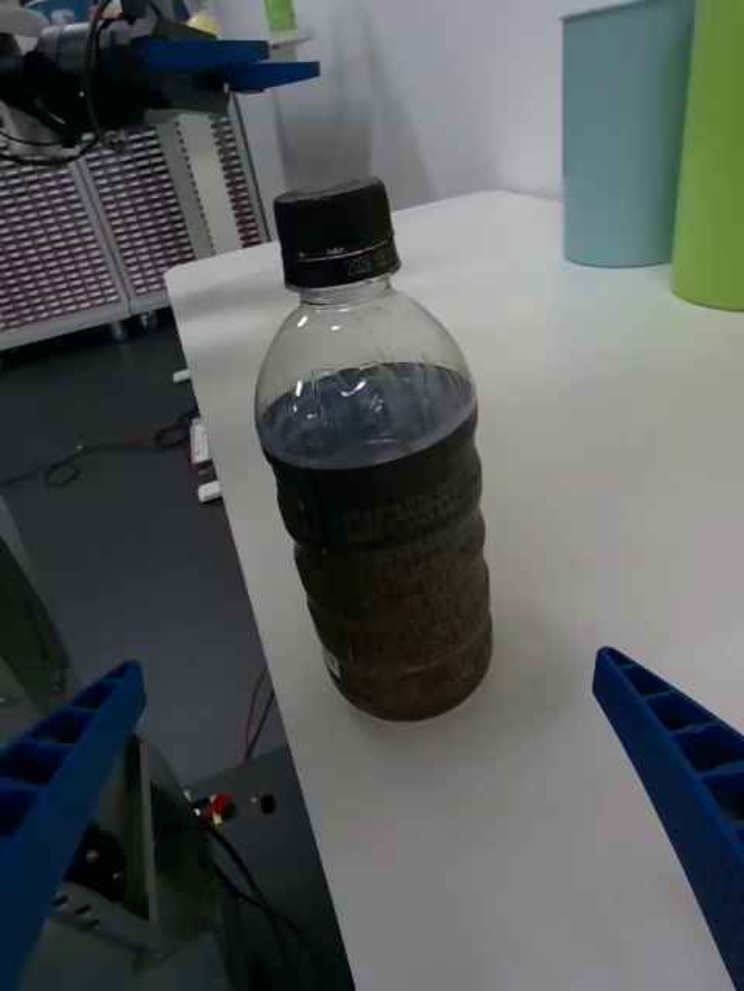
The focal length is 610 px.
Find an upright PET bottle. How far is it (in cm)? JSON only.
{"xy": [377, 466], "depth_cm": 16.4}
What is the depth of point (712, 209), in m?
0.479
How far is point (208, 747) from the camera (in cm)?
116.0
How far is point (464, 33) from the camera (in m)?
1.028
